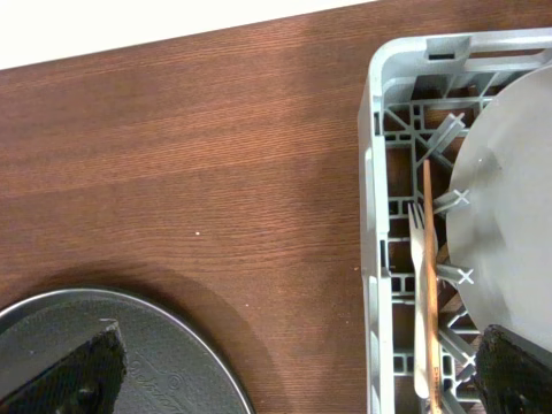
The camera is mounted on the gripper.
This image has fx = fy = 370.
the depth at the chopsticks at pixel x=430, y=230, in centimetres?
About 30.2 centimetres from the camera.
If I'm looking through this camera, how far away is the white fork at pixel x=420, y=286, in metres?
The white fork at pixel x=420, y=286 sits about 0.306 metres away.
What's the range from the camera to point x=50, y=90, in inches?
The depth is 17.1 inches.
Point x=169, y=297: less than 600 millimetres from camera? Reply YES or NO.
YES
